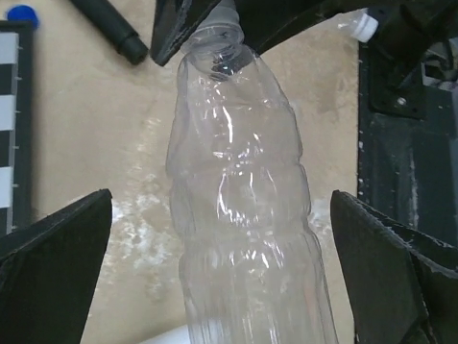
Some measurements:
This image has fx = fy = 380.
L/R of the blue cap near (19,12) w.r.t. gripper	left
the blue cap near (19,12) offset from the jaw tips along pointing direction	0.278 m
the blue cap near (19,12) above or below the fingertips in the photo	above
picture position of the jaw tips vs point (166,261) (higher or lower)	higher
